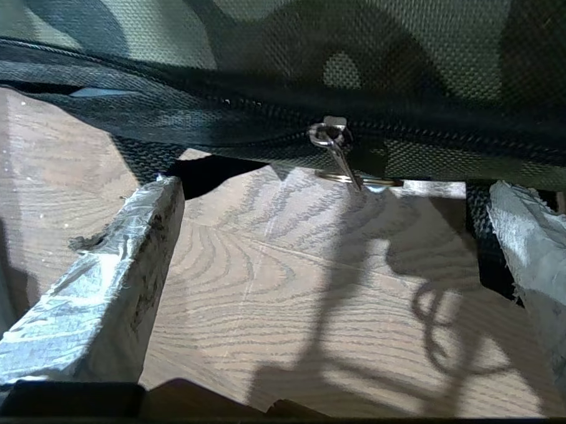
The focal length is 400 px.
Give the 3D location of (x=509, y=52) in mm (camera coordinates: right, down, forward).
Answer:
(47, -33, 81)

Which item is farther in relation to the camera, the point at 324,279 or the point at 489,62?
the point at 324,279

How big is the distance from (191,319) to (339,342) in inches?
5.45

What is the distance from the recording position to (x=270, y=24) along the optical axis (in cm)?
10.1

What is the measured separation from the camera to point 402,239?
26.7 cm

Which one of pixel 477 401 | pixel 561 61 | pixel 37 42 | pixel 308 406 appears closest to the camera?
pixel 561 61

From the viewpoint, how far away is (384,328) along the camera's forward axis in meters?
0.285

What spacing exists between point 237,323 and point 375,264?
13.4 centimetres

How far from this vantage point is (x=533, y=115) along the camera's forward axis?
0.085 metres

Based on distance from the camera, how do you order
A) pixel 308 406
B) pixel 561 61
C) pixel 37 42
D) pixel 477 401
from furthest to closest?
pixel 308 406
pixel 477 401
pixel 37 42
pixel 561 61

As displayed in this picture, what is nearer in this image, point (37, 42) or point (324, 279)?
point (37, 42)

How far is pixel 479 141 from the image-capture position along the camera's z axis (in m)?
0.092

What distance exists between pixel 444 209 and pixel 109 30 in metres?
0.208

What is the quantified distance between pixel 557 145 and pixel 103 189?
1.232 feet

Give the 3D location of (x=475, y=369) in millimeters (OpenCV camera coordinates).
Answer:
(129, 106, 262)

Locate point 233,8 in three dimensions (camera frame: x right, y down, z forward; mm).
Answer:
(-12, -52, 104)

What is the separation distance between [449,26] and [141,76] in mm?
83

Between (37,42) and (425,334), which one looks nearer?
(37,42)

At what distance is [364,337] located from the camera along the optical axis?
29.3cm

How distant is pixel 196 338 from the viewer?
366 millimetres

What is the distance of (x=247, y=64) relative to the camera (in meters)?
0.107

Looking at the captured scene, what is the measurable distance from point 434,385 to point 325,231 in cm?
13.3

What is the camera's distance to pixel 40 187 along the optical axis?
0.421 meters
